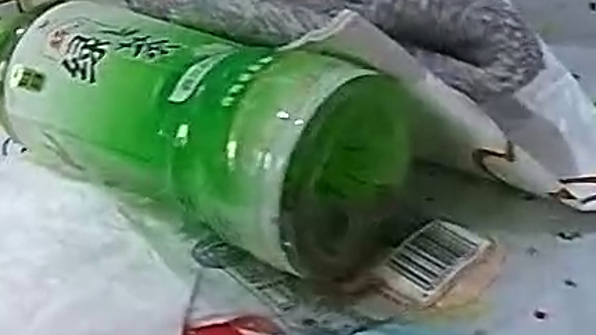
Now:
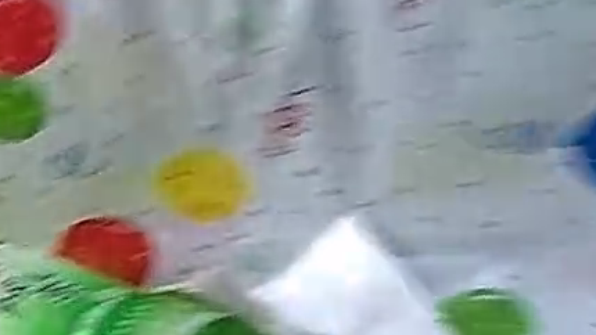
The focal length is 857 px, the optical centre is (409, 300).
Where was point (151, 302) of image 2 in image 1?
[273, 57]
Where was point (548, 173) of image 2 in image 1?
out of view
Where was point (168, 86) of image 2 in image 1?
out of view
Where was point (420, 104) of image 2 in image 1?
out of view
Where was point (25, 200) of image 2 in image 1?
out of view
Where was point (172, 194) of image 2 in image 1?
out of view
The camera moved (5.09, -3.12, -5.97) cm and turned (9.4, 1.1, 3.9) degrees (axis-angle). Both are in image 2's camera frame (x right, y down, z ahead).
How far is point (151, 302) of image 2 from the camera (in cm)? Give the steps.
Same point in image 1: (273, 57)
Lens distortion: too large to triangulate
Depth ≈ 31.7 cm
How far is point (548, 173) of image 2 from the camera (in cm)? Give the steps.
Same point in image 1: out of view, so can't triangulate
Depth ≈ 38.7 cm
